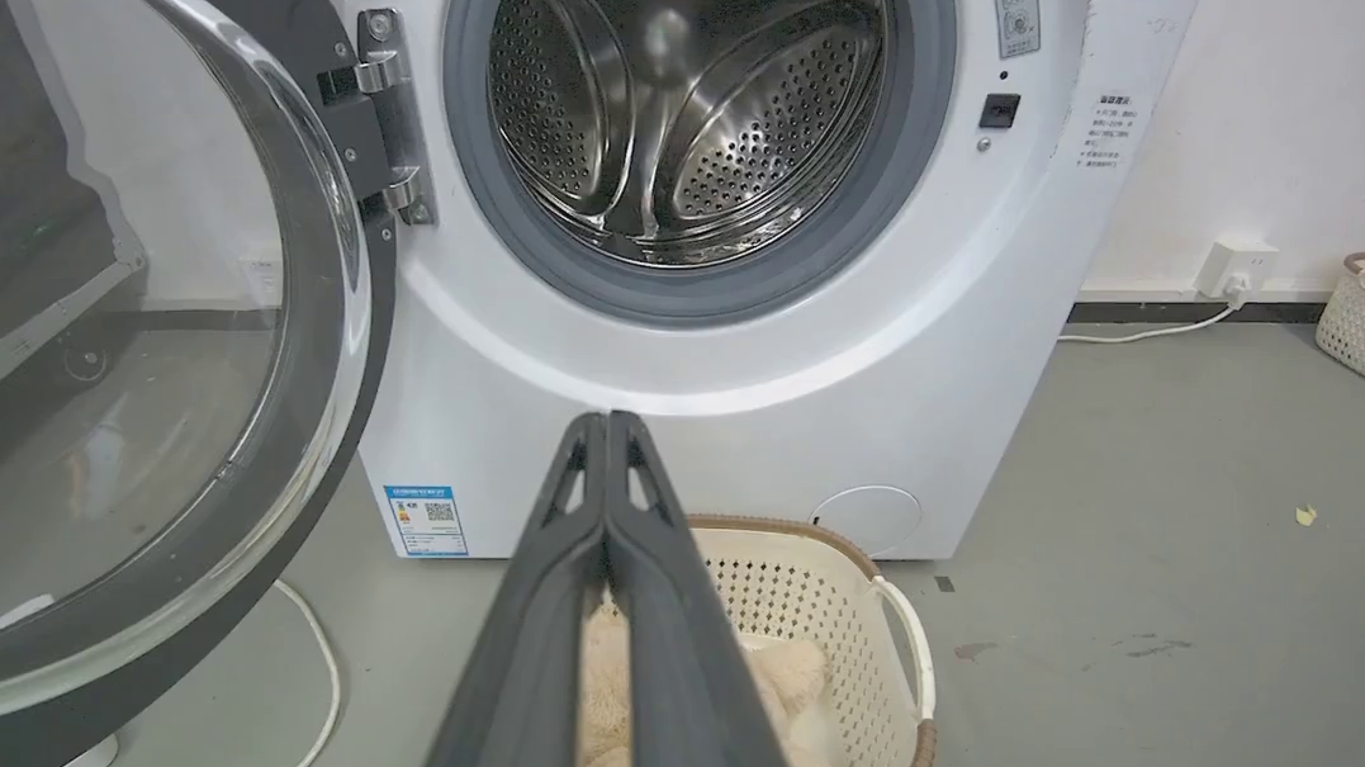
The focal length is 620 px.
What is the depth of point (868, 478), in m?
0.59
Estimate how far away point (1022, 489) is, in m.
0.79
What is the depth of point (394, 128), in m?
0.42
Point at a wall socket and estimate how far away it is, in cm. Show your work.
Location: (1240, 256)
Endpoints: (1222, 299), (1252, 240)
Size in the image = √((1252 - 1222)² + (299 - 240)²) = 66 px
Physical size ≈ 10.3 cm
Distance from the camera = focal length × physical size / size in the image = 620 × 10.3 / 66 = 96.8 cm
